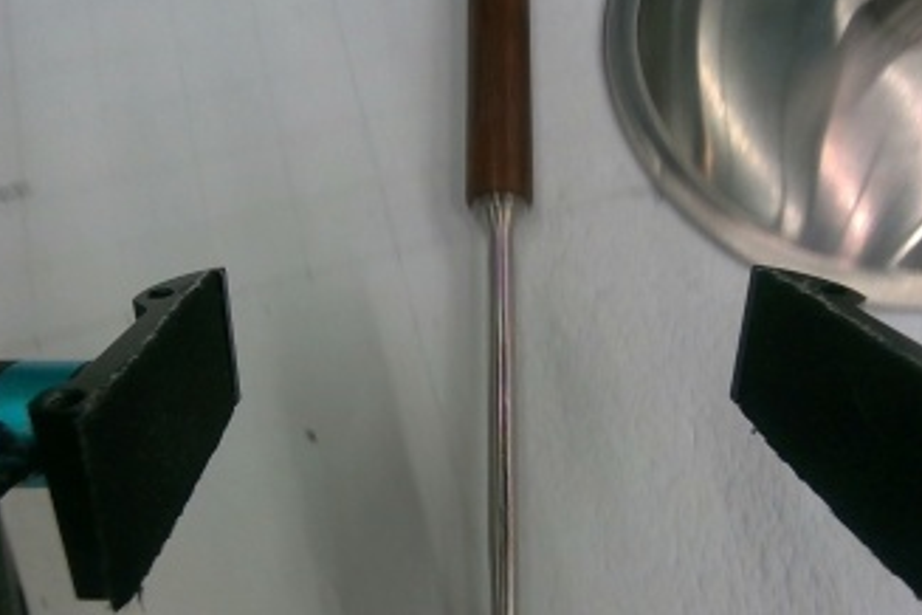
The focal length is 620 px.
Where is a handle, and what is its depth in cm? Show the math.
Location: (500, 83)
Edge pixels: (469, 71), (528, 71)
Size in pixels = 528 − 469 = 59 px
Real size ≈ 1.6 cm
Distance from the camera = focal length × real size ÷ size in pixels = 620 × 1.6 ÷ 59 = 16.8 cm
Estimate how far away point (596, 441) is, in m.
0.149
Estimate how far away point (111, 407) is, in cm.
6.6
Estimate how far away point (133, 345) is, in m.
0.074
